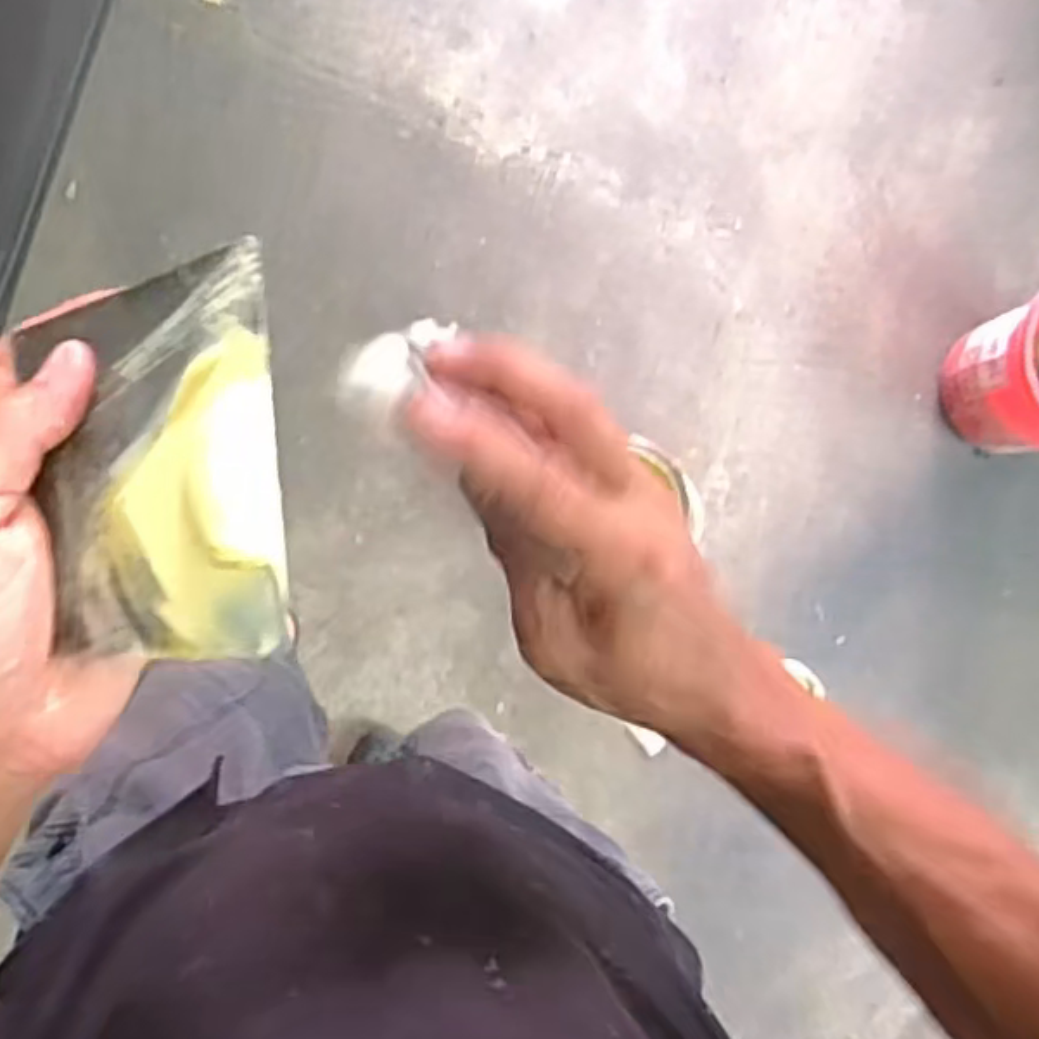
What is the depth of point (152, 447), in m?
0.29
